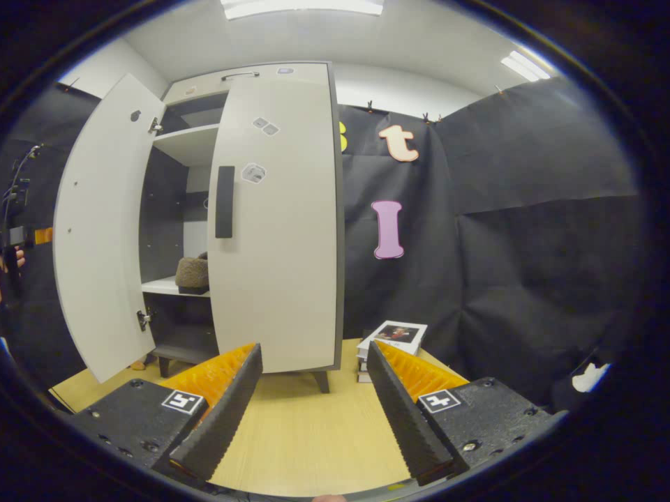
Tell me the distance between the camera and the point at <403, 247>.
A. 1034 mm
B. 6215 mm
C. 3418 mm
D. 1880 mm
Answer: A
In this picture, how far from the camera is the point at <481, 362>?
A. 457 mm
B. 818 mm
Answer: B
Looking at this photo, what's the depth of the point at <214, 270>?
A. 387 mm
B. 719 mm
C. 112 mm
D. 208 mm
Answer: A
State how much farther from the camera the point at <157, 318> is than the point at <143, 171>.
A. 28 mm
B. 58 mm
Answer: B
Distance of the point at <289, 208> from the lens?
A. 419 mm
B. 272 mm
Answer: A
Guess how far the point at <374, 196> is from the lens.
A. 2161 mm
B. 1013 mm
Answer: B
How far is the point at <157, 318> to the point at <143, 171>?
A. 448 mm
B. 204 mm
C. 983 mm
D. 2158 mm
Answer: A
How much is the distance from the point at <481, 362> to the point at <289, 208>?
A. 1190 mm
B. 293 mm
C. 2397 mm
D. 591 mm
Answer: A
